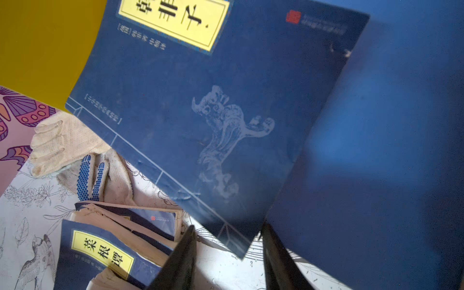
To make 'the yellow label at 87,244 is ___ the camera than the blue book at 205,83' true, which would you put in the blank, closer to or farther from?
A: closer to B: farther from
B
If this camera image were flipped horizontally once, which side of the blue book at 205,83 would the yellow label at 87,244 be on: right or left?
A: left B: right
B
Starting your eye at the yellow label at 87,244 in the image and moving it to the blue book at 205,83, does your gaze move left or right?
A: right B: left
A
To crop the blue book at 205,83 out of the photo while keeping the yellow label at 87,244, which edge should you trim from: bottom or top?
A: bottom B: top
B
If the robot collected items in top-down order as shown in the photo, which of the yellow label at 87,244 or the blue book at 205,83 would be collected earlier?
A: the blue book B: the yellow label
A
